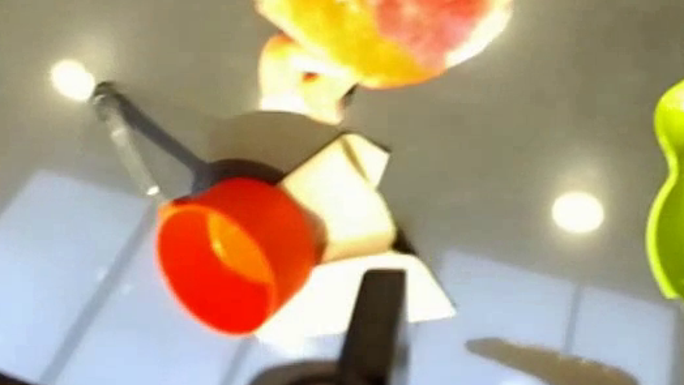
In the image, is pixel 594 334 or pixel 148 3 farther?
pixel 594 334

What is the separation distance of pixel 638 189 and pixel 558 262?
0.08 metres

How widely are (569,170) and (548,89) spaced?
5.5 cm

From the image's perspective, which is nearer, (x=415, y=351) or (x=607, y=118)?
(x=607, y=118)

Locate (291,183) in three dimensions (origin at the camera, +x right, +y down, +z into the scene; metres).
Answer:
(-0.028, -0.005, 0.578)

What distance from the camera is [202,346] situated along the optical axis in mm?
742

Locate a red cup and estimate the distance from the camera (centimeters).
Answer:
(230, 255), 60.1 centimeters

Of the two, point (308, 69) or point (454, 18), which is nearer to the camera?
point (454, 18)

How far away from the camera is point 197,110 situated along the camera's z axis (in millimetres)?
566

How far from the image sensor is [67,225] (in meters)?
0.69

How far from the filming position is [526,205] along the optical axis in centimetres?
53.8

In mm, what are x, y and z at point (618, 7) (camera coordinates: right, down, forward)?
(128, -87, 433)

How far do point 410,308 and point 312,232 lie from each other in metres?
0.09

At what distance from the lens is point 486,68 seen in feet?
1.58

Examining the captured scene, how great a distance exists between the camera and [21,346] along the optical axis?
825 millimetres

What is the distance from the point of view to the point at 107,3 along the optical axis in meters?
0.53

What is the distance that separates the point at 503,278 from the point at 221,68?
0.21 meters

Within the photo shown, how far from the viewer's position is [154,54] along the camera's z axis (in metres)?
0.55
